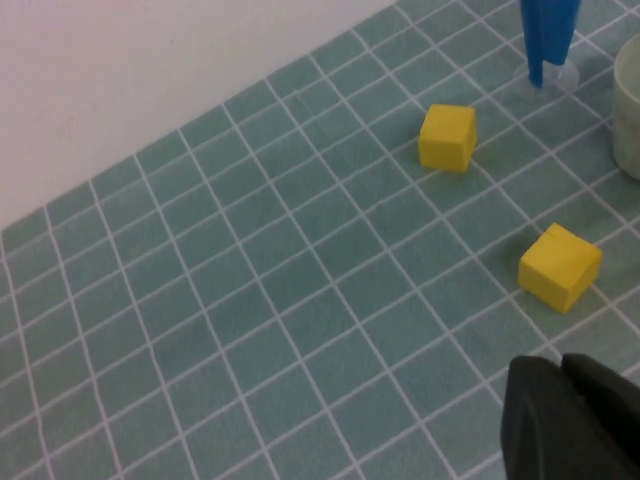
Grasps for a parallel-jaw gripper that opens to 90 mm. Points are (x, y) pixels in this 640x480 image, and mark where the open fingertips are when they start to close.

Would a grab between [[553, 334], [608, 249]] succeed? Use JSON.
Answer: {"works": true}

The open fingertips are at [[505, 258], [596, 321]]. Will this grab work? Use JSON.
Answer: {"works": true}

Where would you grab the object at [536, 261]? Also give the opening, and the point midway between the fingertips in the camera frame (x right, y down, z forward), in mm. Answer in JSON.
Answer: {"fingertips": [[515, 256], [611, 289]], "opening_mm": 64, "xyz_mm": [162, 17, 413]}

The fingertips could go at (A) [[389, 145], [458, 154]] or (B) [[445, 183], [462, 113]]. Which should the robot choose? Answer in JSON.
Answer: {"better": "B", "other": "finger_hits_object"}

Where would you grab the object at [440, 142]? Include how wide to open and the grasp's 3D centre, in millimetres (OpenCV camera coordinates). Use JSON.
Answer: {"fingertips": [[415, 141], [486, 151]], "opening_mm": 59, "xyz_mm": [104, -82, 496]}

